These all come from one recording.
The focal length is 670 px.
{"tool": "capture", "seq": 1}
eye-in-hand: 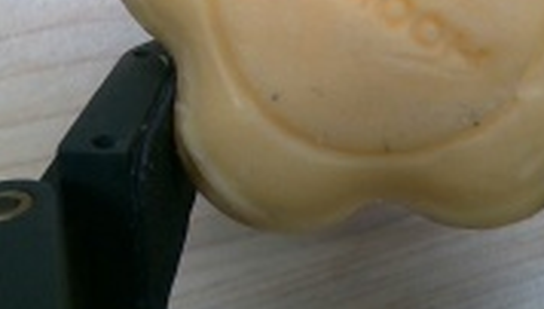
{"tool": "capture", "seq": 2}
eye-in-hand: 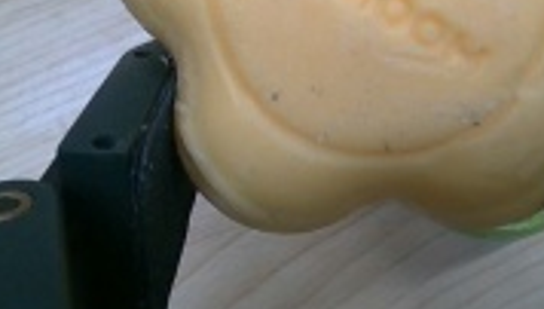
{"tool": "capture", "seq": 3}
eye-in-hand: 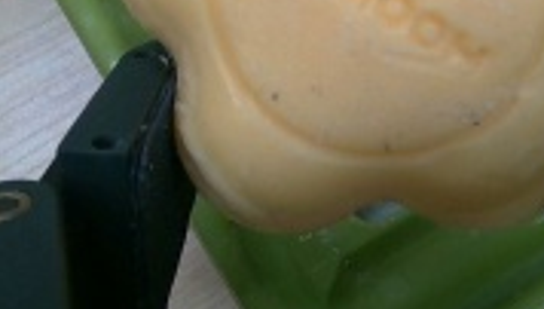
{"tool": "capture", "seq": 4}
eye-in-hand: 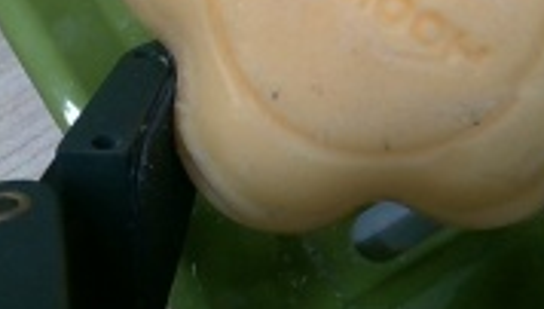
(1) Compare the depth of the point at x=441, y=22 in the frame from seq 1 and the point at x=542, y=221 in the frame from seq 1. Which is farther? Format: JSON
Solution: {"estimate": "point at x=542, y=221 in the frame from seq 1"}
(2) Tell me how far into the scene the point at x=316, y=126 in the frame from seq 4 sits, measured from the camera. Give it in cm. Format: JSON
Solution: {"estimate_cm": 6.9}
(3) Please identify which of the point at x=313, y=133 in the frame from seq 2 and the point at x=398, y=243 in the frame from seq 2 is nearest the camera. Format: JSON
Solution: {"estimate": "point at x=313, y=133 in the frame from seq 2"}
